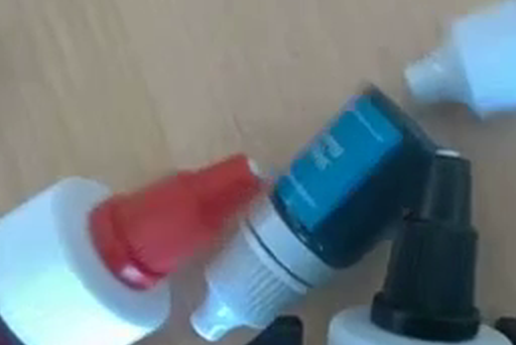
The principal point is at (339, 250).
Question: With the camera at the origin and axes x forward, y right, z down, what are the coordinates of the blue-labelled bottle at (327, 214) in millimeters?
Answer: 86, -1, -4

